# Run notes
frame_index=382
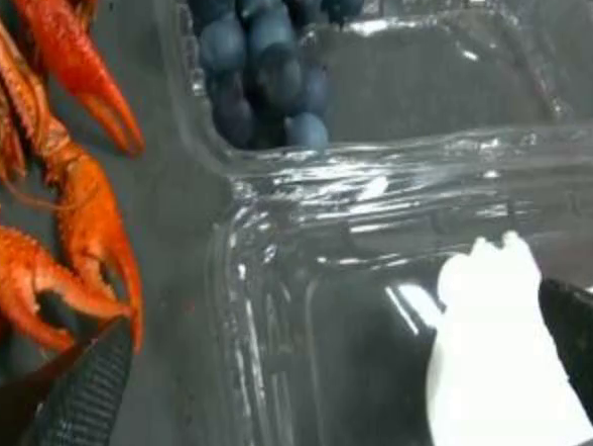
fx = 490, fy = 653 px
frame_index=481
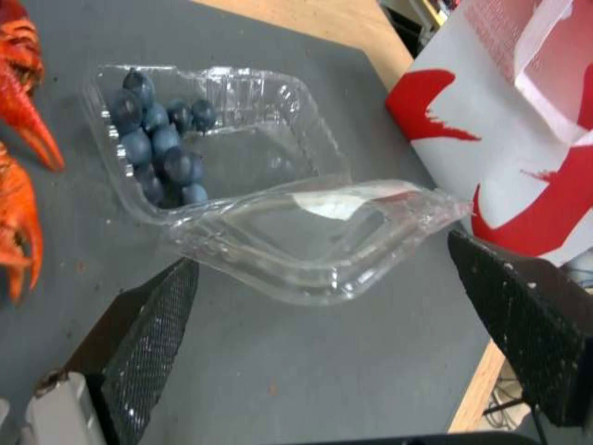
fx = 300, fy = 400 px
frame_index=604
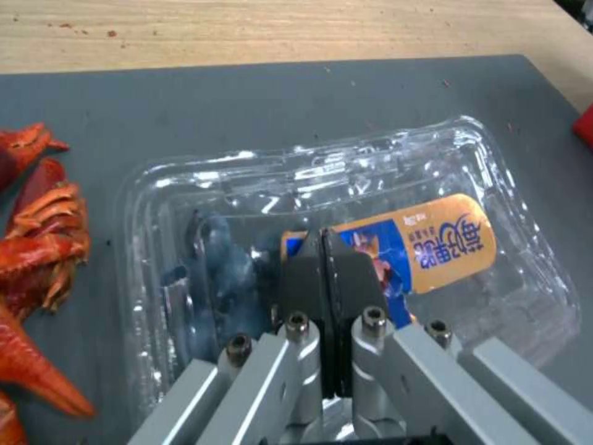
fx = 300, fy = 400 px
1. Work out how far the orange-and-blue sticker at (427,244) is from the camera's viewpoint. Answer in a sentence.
In this image, the depth of the orange-and-blue sticker at (427,244) is roughly 16.7cm.
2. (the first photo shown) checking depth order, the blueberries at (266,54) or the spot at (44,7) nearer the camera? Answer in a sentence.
Comparing the blueberries at (266,54) with the spot at (44,7), the nearer to the camera is the spot at (44,7).
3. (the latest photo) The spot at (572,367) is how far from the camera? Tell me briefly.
From the lens, the spot at (572,367) is about 17.9cm away.
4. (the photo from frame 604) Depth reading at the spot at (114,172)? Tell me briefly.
The spot at (114,172) sits 16.6cm from the camera.
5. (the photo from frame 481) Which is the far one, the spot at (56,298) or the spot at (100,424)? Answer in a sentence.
Of the spot at (56,298) and the spot at (100,424), the one farther from the camera is the spot at (56,298).
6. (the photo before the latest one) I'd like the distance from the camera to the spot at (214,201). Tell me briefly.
The spot at (214,201) sits 21.5cm from the camera.
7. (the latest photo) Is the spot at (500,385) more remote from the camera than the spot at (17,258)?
Nope.
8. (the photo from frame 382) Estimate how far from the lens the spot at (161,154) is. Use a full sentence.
The camera's distance to the spot at (161,154) comes out to 18.2cm.
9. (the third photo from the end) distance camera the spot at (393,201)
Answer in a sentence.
The picture puts the spot at (393,201) at a depth of 19.9cm.
